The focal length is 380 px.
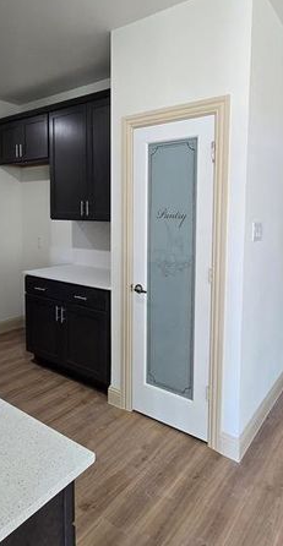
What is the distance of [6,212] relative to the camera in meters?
4.52

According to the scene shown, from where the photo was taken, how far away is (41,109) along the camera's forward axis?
11.7ft

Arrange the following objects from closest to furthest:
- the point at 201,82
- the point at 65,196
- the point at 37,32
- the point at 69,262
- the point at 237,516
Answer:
the point at 237,516 < the point at 201,82 < the point at 37,32 < the point at 65,196 < the point at 69,262

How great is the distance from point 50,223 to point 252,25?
292 centimetres

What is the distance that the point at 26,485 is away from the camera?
75 centimetres

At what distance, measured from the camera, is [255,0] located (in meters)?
2.01

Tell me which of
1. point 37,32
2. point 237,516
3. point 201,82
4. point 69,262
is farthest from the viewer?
point 69,262

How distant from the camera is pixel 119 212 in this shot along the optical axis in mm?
2688

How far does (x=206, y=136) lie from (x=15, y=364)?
2.69 meters

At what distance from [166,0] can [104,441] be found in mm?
2679

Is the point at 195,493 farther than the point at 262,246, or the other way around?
the point at 262,246

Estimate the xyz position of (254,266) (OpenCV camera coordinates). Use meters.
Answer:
(0.69, -0.04, 2.31)

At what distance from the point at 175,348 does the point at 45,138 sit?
2399 millimetres

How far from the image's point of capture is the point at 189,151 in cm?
228

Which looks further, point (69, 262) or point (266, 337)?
point (69, 262)

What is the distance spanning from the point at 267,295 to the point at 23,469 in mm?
2141

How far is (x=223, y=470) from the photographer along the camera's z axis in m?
2.13

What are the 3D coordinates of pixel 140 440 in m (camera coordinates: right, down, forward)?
(-0.01, 1.07, 2.42)

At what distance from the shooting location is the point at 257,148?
2.20 m

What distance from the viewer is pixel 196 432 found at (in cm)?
241

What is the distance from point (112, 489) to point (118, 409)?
808 millimetres

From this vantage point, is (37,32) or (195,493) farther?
(37,32)

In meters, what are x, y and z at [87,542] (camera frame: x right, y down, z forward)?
(-0.24, 1.20, 1.67)
